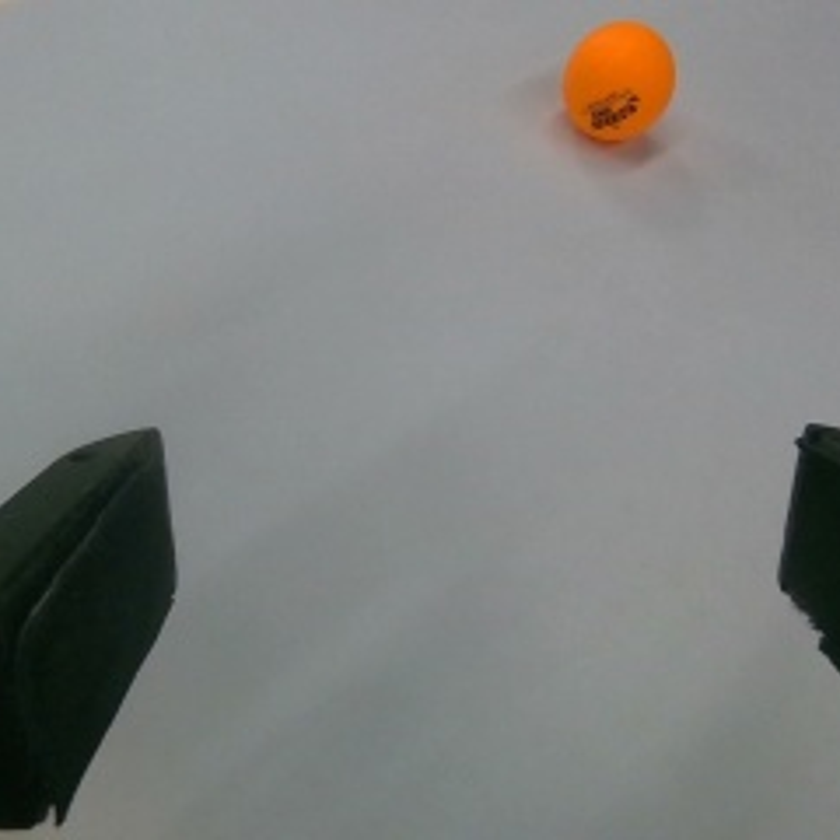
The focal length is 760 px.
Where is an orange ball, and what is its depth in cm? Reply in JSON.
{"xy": [621, 61], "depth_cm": 26.0}
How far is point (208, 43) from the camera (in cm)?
29.6
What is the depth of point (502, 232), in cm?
25.8
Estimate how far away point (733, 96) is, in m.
0.315
